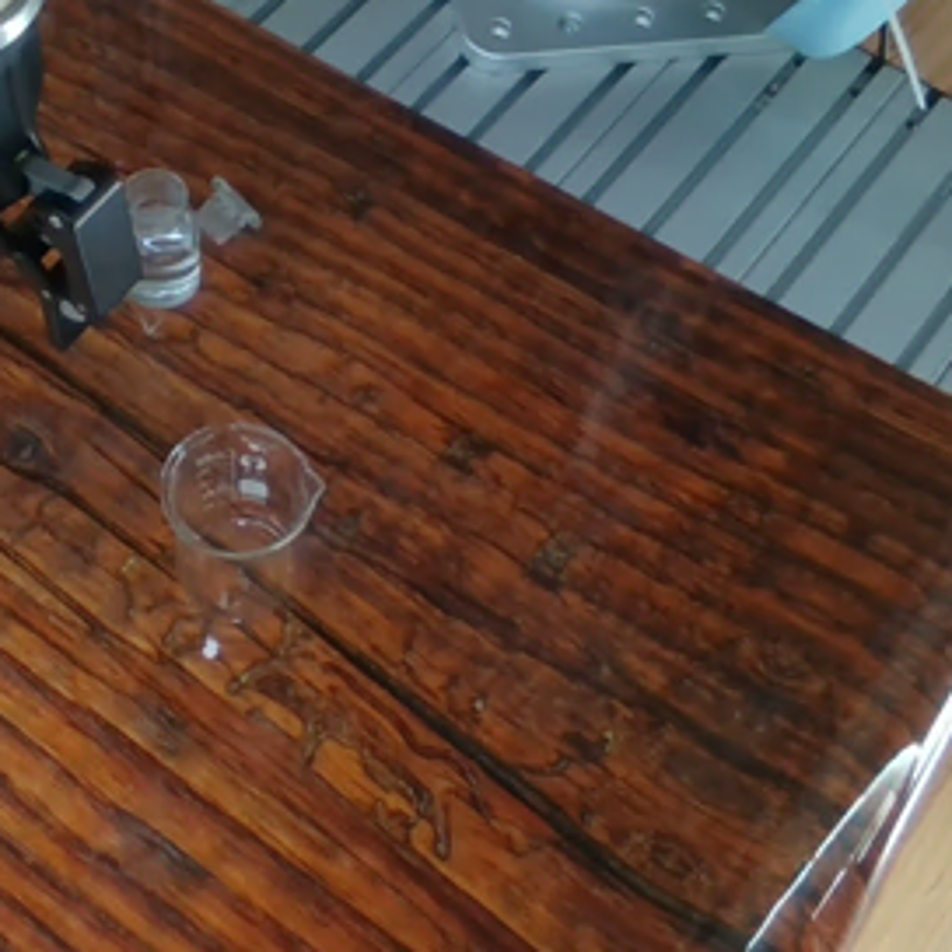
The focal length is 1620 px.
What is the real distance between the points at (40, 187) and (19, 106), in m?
0.029
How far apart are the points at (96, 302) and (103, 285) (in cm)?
0.9
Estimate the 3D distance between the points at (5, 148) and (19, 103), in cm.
1.7
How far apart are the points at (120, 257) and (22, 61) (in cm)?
8.3
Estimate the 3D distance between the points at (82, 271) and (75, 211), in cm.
2.6
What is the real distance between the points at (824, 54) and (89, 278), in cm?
52.4
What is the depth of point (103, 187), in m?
0.546
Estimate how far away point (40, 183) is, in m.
0.549
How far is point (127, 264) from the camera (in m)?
0.580
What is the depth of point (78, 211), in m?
0.541
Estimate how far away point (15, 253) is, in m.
0.576
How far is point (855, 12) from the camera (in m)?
0.864
